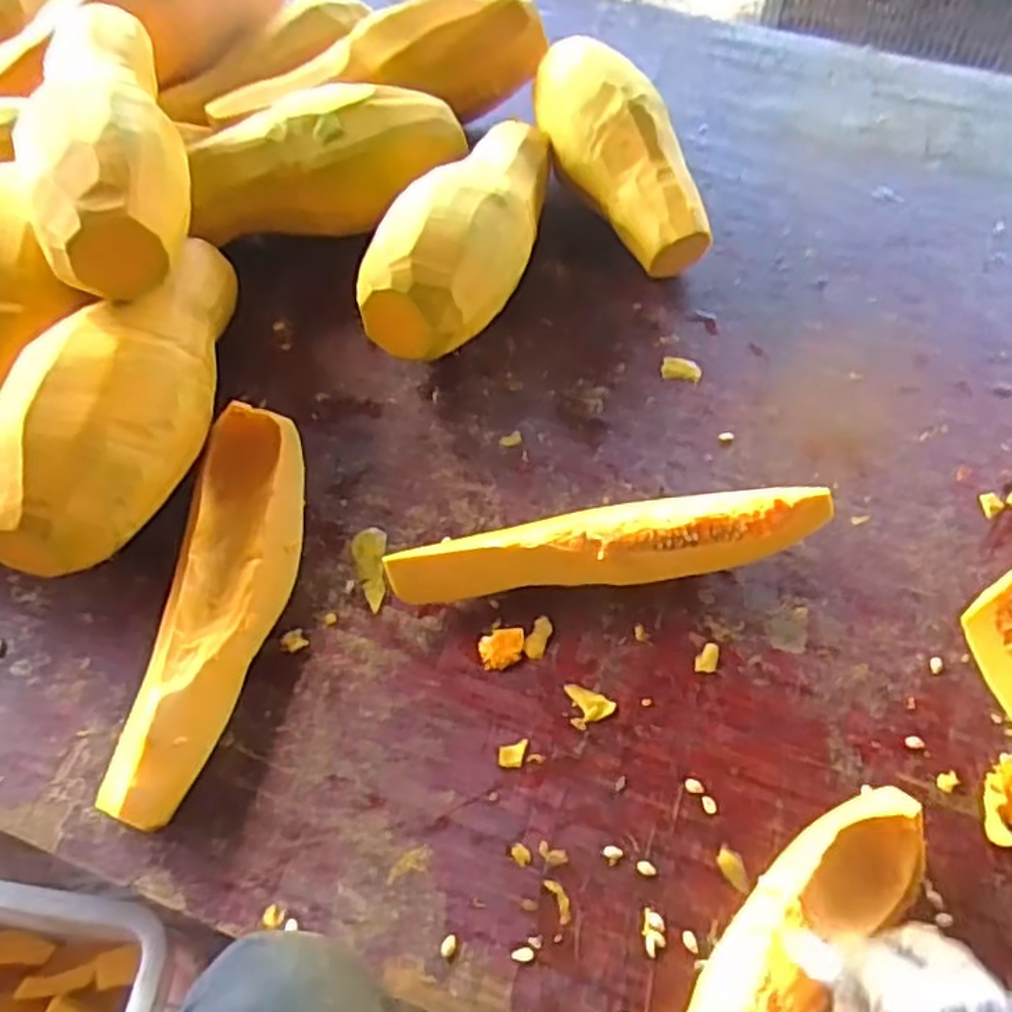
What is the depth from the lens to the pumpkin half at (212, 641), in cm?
58.7
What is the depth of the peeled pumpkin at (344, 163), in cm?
74.9
